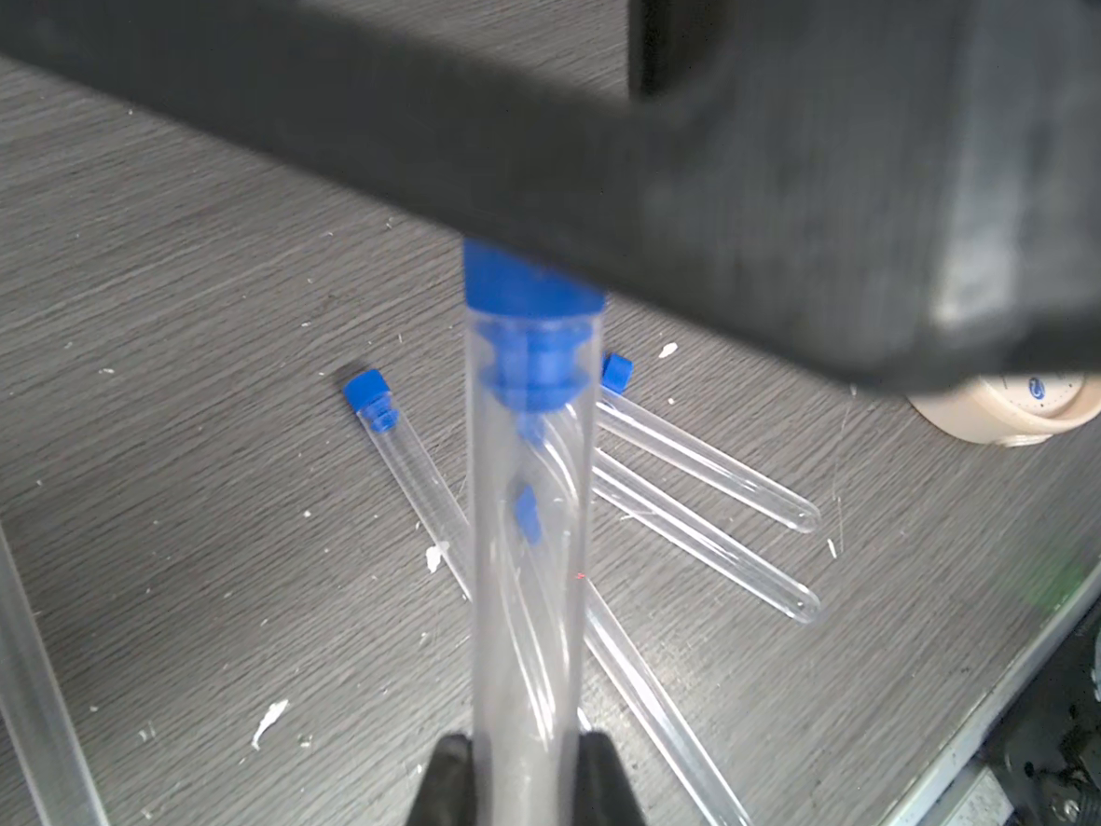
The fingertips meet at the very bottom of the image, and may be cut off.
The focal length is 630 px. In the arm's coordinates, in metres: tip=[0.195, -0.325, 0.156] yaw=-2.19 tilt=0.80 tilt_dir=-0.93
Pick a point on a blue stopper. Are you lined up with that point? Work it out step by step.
Blue stopper: pixel (368, 394)
Spot straight below the gripper: (507, 775)
Gap right in the image: about -0.015 m
Gap up in the image: about 0.096 m
Image right, in the arm's axes = (cos(yaw), sin(yaw)) = (cos(-2.19), sin(-2.19)) = (-0.580, -0.814)
Image up, in the arm's axes = (-sin(yaw), cos(yaw)) = (0.814, -0.580)
Move = gap right * image right + gap up * image up = -0.015 * (-0.580, -0.814) + 0.096 * (0.814, -0.580) = (0.087, -0.043) m
Goal = tip + move = (0.195, -0.325) + (0.087, -0.043) = (0.282, -0.368) m
Distance to move = sqrt(0.087^2 + (-0.043)^2) = 0.097 m
Lined up (within 0.02 m)? 0.097 >= 0.02, so no
